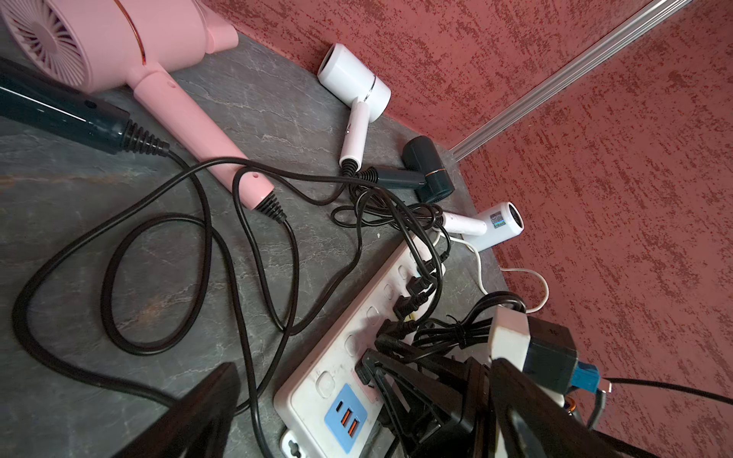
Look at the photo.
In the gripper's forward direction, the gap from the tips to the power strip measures 59 millimetres.
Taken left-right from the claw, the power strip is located 29 millimetres left.
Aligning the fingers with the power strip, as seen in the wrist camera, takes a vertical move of 124 millimetres down.
